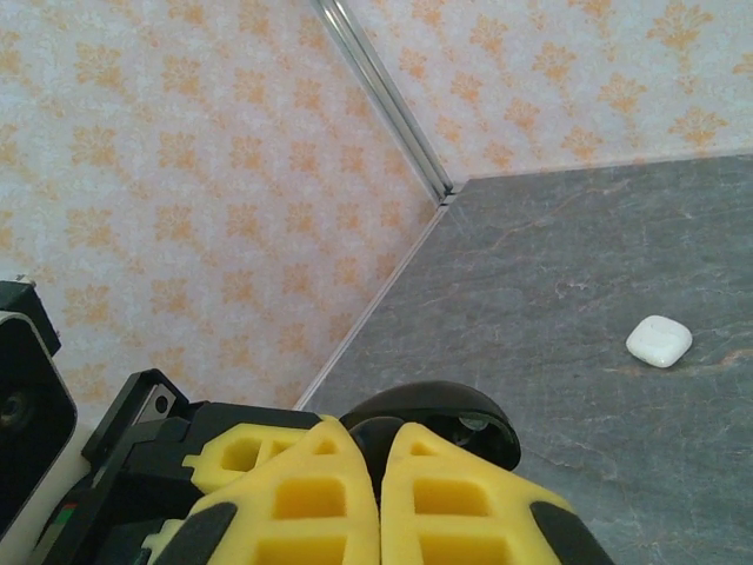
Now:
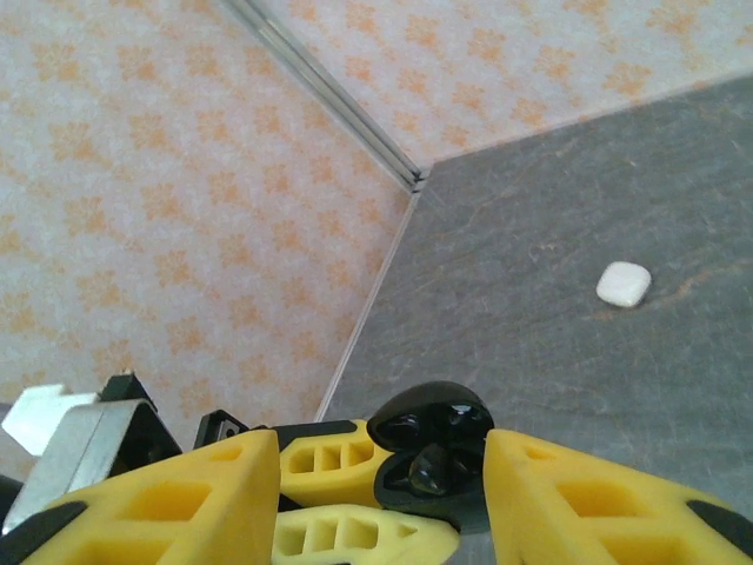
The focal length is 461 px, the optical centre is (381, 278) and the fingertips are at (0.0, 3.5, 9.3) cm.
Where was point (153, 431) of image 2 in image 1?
[33, 368]
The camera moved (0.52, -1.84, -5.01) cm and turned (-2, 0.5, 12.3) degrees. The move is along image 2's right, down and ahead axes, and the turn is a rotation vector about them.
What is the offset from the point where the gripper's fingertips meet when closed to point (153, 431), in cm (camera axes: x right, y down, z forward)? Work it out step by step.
Match in image 1: (33, 368)
Lens distortion: small
Without the rotation = (33, 368) rotated by (2, -0.5, -12.3) degrees = (55, 424)
Shift in x = 55 − 153 = -98 px
Pixels from centre = 55 − 381 = -326 px
Depth = (focal length × move right − pixels from centre × move ahead) / shift = (461 × 0.52 − (-326) × (-5.01)) / (-98) = (239.72 − 1633.26) / (-98) = -1393.54 / (-98) = 14.2 cm
Right of the camera = (x − centre x) × depth / focal length = (153 − 381) × 14.2 / 461 = -7.0 cm
Down from the camera = (y − centre y) × depth / focal length = (431 − 278) × 14.2 / 461 = 4.7 cm
Offset = (right, down, depth) − fingertips = (-7.0, 4.7, 14.2) − (0.0, 3.5, 9.3) = (-7.0, 1.2, 4.9) cm
Between the fingers? no
